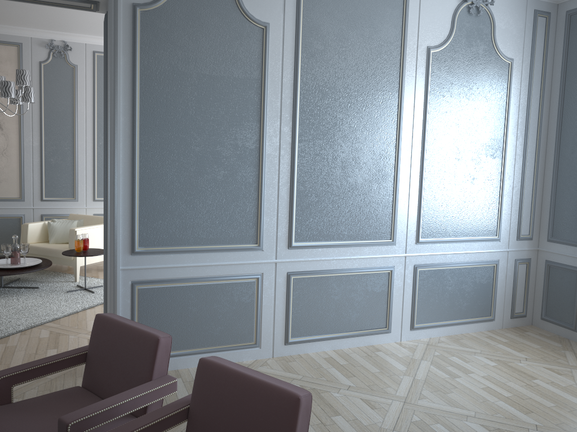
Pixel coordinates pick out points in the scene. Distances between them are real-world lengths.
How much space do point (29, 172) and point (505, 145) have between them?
5.20 m

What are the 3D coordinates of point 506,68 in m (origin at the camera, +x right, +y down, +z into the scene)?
(1.70, -1.08, 3.89)

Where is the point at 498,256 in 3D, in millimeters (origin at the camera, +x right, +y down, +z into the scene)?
(1700, 397, 4046)

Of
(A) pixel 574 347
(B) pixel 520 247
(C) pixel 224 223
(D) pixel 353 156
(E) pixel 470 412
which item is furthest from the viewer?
(B) pixel 520 247

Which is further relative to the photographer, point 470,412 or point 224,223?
point 224,223

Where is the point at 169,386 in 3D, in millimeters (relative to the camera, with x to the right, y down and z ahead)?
(-455, 690, 1917)

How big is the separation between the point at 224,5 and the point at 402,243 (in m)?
2.04

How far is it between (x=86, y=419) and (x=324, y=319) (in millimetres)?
2066

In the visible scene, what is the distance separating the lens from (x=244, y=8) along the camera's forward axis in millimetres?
3051

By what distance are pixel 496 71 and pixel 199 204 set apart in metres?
2.51

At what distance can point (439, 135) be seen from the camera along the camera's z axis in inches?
146

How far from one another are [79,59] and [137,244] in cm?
402

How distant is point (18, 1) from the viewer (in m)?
2.82

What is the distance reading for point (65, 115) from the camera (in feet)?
19.8

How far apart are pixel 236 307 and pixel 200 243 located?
1.61 feet

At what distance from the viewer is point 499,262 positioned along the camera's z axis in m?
4.06

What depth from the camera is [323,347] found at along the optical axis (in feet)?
11.5

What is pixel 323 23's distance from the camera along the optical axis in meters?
3.27

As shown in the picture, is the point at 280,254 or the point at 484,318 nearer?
the point at 280,254

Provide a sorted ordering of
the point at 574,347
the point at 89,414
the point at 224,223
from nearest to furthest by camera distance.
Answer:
the point at 89,414
the point at 224,223
the point at 574,347

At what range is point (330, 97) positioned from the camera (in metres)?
3.34

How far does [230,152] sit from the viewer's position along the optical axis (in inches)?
123

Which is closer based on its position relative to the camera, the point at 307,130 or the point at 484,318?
the point at 307,130
